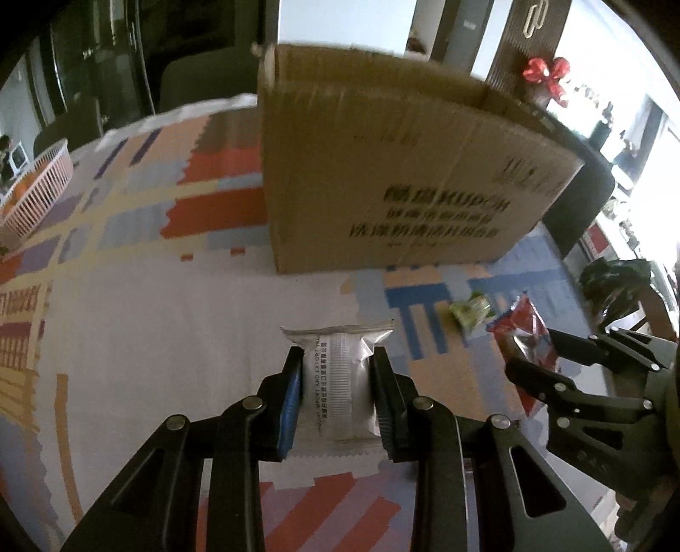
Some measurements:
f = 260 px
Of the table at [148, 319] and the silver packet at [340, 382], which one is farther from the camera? the table
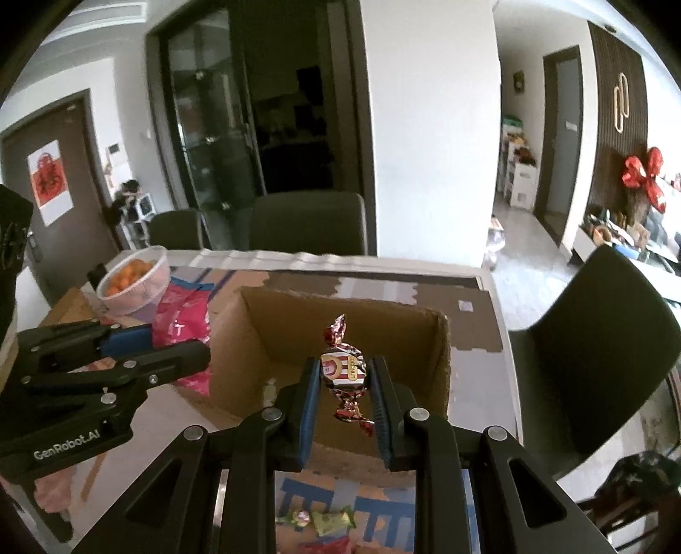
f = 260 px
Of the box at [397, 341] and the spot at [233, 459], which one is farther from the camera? the box at [397, 341]
